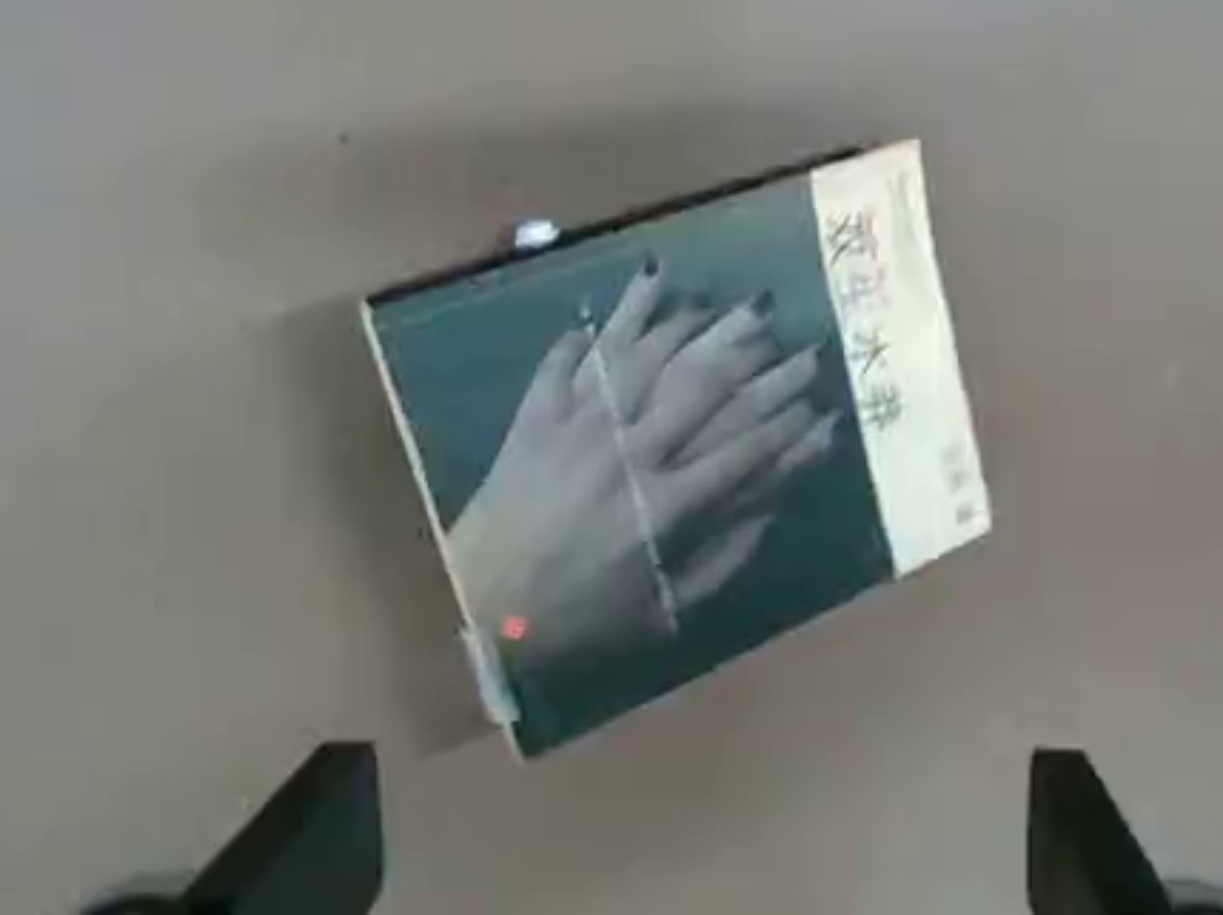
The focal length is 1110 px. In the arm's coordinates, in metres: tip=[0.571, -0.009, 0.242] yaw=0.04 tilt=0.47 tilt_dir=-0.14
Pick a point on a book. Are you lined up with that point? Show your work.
Book: pixel (685, 420)
Where the gripper would land: (450, 445)
Offset right in the image ≈ 0.082 m
Offset up in the image ≈ -0.003 m
Image right, in the arm's axes = (cos(yaw), sin(yaw)) = (cos(0.04), sin(0.04)) = (0.999, 0.040)
Image up, in the arm's axes = (-sin(yaw), cos(yaw)) = (-0.040, 0.999)
Move = offset right · image right + offset up · image up = 0.082 · (0.999, 0.040) + (-0.003) · (-0.040, 0.999) = (0.082, 0.000) m
New position = tip + move = (0.571, -0.009) + (0.082, 0.000) = (0.653, -0.009) m
Distance to move = √(0.082² + 0.000²) = 0.082 m
Lined up (within 0.02 m)? 0.082 ≥ 0.02, so no
